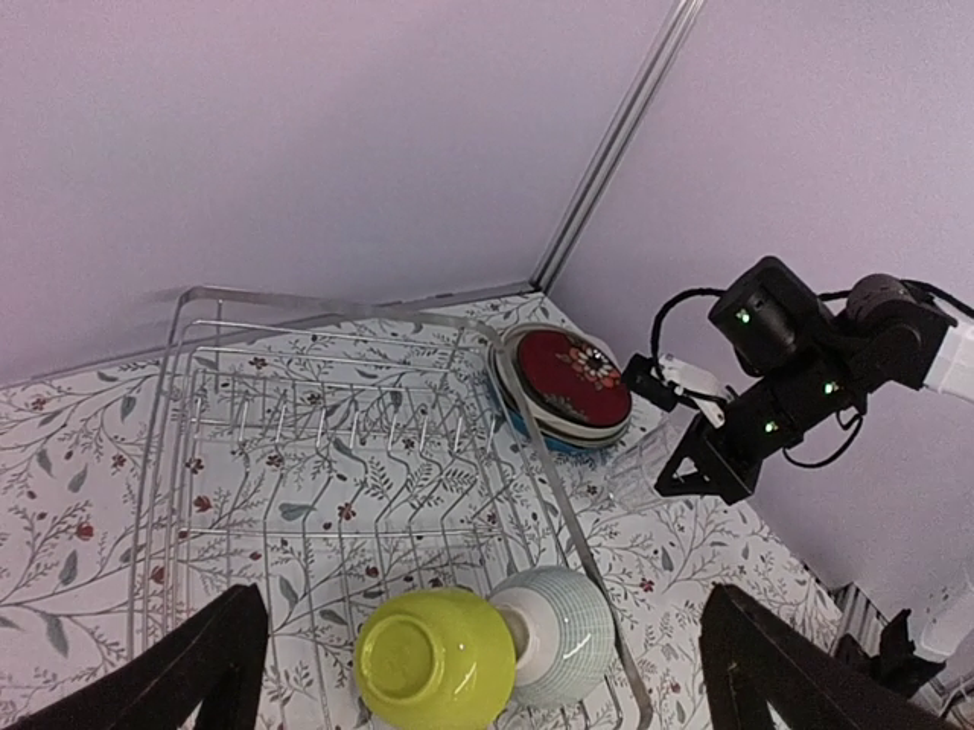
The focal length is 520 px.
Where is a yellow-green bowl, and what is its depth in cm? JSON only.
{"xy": [434, 653], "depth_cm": 26.9}
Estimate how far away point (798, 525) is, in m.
0.664
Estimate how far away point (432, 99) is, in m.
0.505
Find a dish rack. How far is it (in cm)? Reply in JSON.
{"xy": [340, 467], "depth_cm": 46.6}
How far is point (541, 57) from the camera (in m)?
0.548
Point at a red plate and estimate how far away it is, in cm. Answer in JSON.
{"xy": [569, 376], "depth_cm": 63.5}
